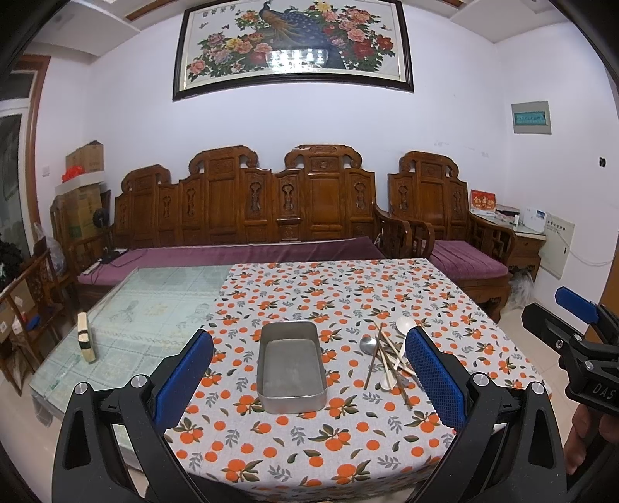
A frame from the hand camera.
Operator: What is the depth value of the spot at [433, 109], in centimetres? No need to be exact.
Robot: 136 centimetres
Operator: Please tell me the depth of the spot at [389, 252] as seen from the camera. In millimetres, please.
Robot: 1278 millimetres
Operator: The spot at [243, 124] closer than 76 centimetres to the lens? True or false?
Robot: false
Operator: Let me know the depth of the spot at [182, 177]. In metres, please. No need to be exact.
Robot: 1.52 metres
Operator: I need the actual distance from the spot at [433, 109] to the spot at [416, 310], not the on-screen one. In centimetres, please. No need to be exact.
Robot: 164 centimetres
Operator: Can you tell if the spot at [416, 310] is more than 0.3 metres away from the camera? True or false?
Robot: true
